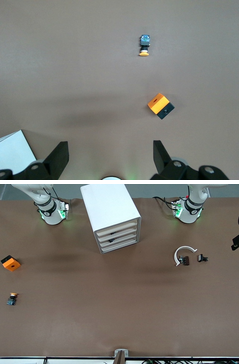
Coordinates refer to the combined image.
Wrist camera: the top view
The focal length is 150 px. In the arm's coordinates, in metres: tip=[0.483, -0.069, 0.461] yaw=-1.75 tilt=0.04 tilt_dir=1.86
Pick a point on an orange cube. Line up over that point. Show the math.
Orange cube: pixel (160, 106)
Spot straight below the gripper: (121, 89)
Offset right in the image ≈ 0.155 m
Offset up in the image ≈ -0.057 m
Image right, in the arm's axes = (cos(yaw), sin(yaw)) = (cos(-1.75), sin(-1.75)) = (-0.178, -0.984)
Image up, in the arm's axes = (-sin(yaw), cos(yaw)) = (0.984, -0.178)
Move = offset right · image right + offset up · image up = 0.155 · (-0.178, -0.984) + (-0.057) · (0.984, -0.178) = (-0.084, -0.142) m
Goal = tip + move = (0.483, -0.069) + (-0.084, -0.142) = (0.399, -0.211) m
Distance to move = √((-0.084)² + (-0.142)²) = 0.165 m
Lined up before moving (within 0.02 m)? 0.165 ≥ 0.02, so no
